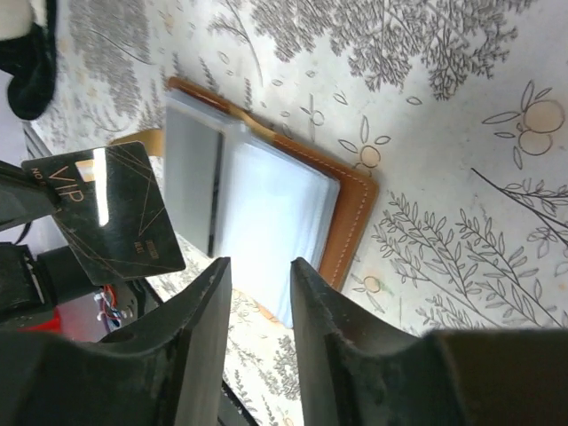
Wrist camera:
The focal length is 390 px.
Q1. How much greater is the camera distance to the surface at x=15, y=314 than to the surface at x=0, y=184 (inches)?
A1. 7.7 inches

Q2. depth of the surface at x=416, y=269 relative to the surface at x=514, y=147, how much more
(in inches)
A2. 1.4 inches

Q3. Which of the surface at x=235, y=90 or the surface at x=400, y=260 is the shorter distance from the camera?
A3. The surface at x=400, y=260

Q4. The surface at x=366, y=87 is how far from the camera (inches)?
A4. 6.1 inches

